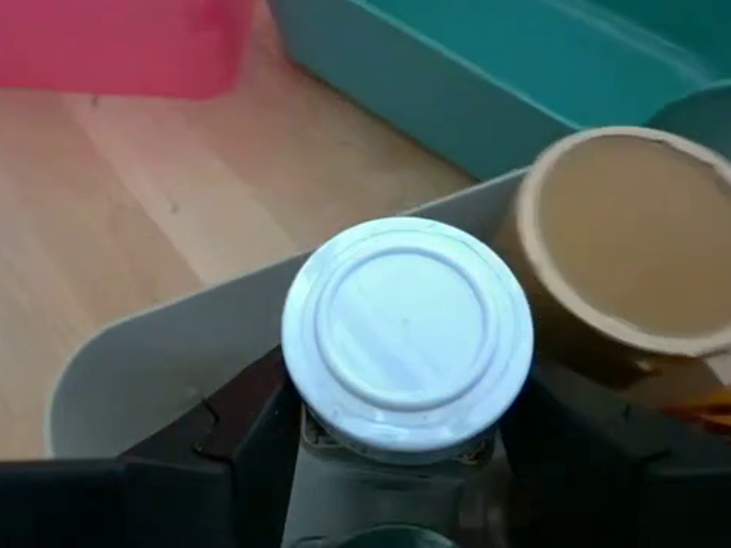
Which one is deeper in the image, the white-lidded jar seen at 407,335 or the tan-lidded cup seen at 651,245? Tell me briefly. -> The tan-lidded cup, I'd say.
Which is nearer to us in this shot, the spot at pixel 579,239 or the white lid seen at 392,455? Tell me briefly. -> The white lid seen at 392,455 is nearer.
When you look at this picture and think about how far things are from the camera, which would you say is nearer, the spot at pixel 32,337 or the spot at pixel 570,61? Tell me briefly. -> That would be the spot at pixel 32,337.
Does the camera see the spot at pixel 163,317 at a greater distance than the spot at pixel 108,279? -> No
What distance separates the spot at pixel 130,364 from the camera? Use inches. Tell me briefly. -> 5.6 inches from the camera.
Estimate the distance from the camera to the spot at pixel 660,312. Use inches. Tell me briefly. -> Roughly 4.1 inches.
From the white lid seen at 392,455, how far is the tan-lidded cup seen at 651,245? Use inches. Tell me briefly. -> Roughly 3.0 inches in a straight line.
